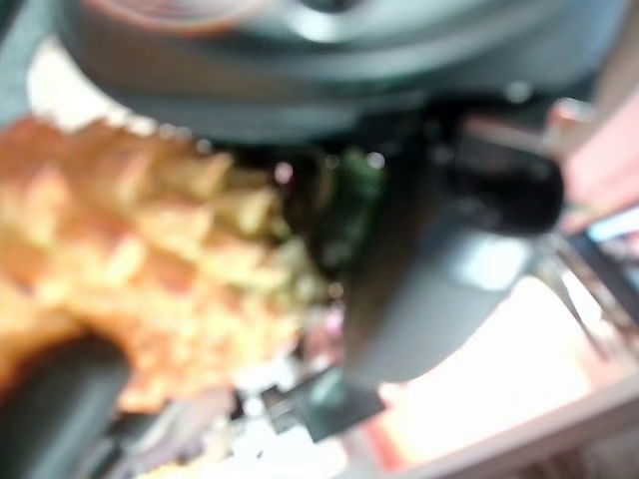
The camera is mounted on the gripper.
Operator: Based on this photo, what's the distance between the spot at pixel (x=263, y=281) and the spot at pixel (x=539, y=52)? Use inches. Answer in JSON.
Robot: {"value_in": 3}
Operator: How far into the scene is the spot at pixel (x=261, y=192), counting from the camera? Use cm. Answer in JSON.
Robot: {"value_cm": 7}
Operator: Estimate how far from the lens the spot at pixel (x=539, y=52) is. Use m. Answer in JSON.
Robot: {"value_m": 0.05}
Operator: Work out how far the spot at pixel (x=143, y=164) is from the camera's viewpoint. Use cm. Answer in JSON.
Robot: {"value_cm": 7}
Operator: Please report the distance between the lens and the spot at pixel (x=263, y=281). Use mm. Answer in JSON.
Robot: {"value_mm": 90}
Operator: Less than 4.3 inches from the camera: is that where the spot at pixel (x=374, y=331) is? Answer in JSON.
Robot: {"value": true}
